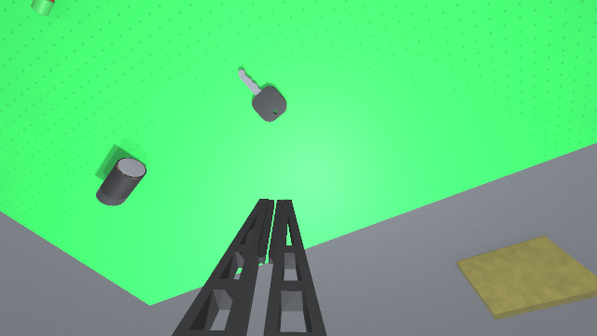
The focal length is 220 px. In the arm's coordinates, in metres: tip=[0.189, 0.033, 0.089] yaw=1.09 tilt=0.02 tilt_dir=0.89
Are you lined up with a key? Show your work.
Key: pixel (265, 99)
Where the gripper would land: (286, 117)
Offset right in the image ~ -0.019 m
Offset up in the image ~ 0.017 m
Image right, in the arm's axes = (cos(yaw), sin(yaw)) = (cos(1.09), sin(1.09)) = (0.462, 0.887)
Image up, in the arm's axes = (-sin(yaw), cos(yaw)) = (-0.887, 0.462)
Move = offset right * image right + offset up * image up = -0.019 * (0.462, 0.887) + 0.017 * (-0.887, 0.462) = (-0.024, -0.009) m
Target = tip + move = (0.189, 0.033) + (-0.024, -0.009) = (0.165, 0.024) m
Distance to move = sqrt((-0.024)**2 + (-0.009)**2) = 0.026 m
Lined up (within 0.02 m)? 0.026 >= 0.02, so no
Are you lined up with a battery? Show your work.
Battery: pixel (120, 181)
Where the gripper would land: (286, 117)
Offset right in the image ~ -0.161 m
Offset up in the image ~ -0.057 m
Image right, in the arm's axes = (cos(yaw), sin(yaw)) = (cos(1.09), sin(1.09)) = (0.462, 0.887)
Image up, in the arm's axes = (-sin(yaw), cos(yaw)) = (-0.887, 0.462)
Move = offset right * image right + offset up * image up = -0.161 * (0.462, 0.887) + (-0.057) * (-0.887, 0.462) = (-0.024, -0.169) m
Target = tip + move = (0.189, 0.033) + (-0.024, -0.169) = (0.165, -0.136) m
Distance to move = sqrt((-0.024)**2 + (-0.169)**2) = 0.171 m
Lined up (within 0.02 m)? 0.171 >= 0.02, so no
